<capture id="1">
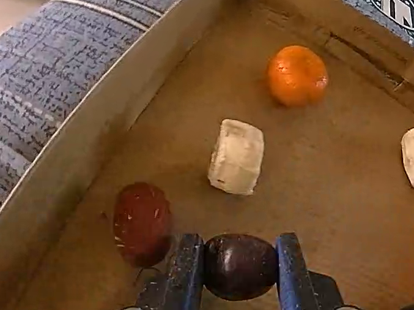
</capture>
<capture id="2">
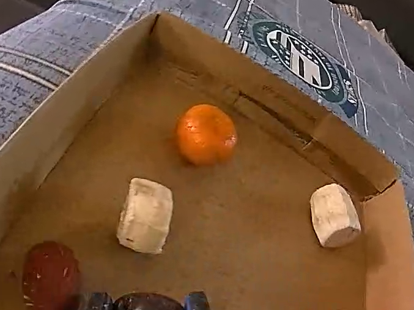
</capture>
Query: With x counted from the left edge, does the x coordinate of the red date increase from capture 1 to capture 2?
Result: No
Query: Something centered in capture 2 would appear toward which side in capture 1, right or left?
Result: Right
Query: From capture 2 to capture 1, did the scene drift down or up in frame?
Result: Up
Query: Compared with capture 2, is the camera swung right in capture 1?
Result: No
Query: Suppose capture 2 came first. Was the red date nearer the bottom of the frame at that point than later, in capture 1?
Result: Yes
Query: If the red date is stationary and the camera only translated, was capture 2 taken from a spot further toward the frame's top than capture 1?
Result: Yes
